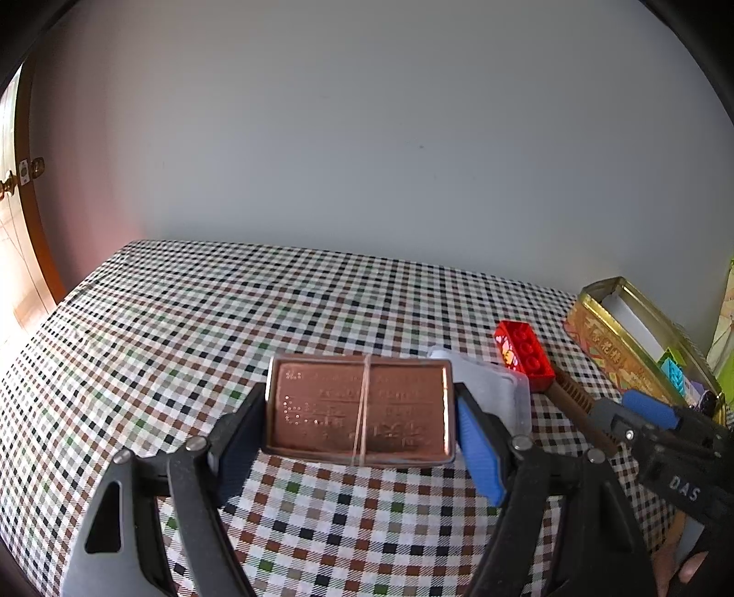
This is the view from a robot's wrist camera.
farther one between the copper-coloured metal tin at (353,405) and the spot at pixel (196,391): the spot at pixel (196,391)
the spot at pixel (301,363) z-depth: 0.101 meters
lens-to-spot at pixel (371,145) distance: 0.351 meters
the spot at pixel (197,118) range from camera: 0.320 meters
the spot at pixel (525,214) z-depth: 0.382 meters
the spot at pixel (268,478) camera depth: 0.182 meters
